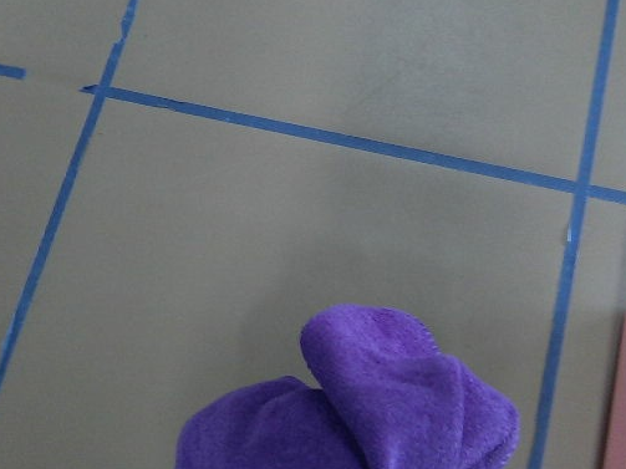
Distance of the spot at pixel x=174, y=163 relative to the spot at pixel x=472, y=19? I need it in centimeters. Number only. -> 27.7
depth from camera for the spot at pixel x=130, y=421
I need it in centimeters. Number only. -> 43.5
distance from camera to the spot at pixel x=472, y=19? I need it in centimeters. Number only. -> 48.3
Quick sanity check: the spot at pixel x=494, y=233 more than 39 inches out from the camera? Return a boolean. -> false
